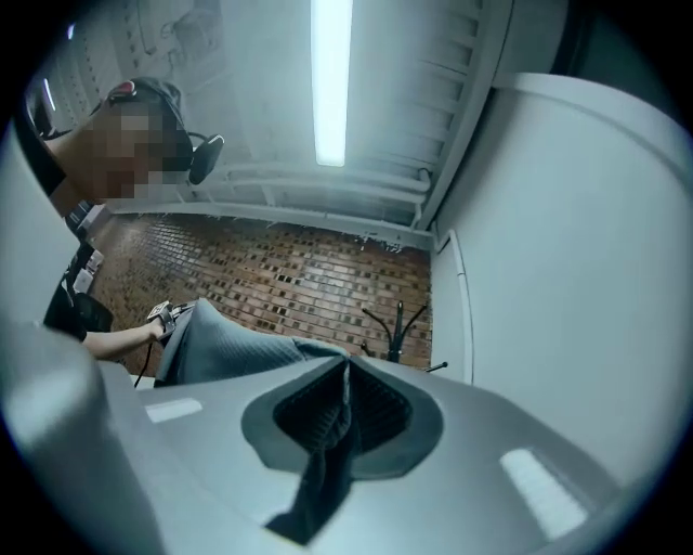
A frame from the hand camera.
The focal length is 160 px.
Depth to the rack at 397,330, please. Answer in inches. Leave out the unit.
25.7
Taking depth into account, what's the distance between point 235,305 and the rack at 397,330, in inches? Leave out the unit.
44.1
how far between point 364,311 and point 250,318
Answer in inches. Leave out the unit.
32.4
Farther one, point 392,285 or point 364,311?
point 392,285
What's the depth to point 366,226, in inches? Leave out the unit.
58.9
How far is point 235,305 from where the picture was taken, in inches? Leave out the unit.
41.7
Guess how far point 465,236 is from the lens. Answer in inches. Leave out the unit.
34.0
